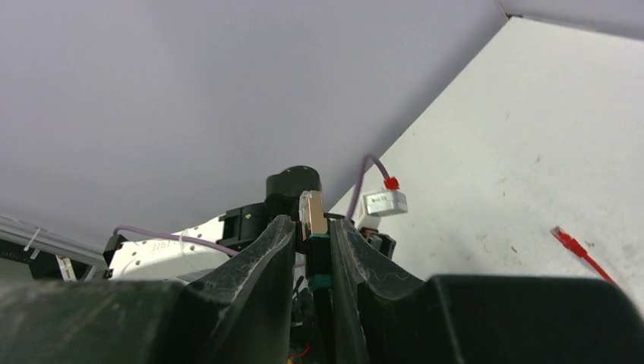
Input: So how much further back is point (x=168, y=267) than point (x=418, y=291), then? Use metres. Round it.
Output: 0.43 m
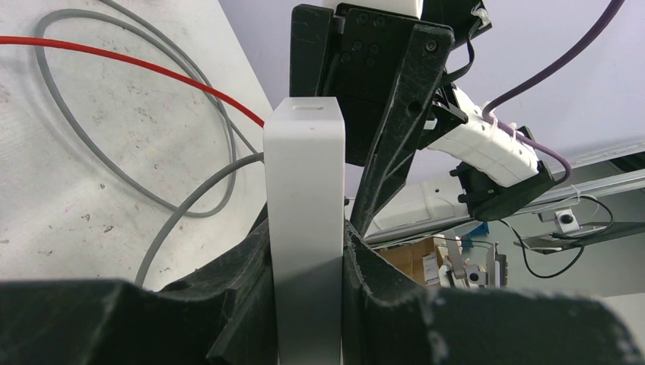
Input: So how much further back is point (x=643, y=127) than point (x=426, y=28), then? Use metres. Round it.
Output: 0.62 m
